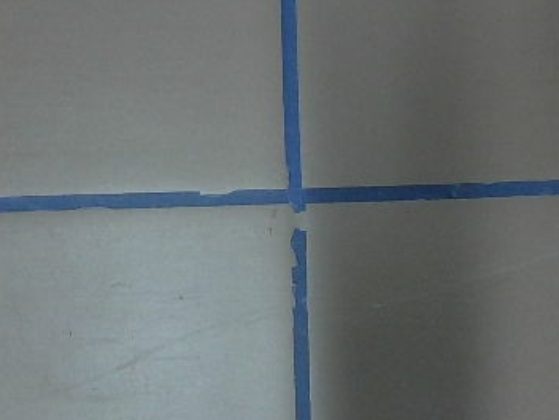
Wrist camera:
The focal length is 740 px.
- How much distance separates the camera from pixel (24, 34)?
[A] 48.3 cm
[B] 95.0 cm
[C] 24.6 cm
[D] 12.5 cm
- A
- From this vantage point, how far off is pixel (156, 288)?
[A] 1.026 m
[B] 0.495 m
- B
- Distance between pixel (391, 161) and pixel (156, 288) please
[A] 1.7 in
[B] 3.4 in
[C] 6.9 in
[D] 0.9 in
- C
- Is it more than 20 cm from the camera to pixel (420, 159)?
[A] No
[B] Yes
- B
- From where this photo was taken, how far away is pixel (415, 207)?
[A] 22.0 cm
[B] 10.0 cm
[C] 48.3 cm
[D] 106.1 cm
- C
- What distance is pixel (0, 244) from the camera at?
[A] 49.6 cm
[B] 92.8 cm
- A
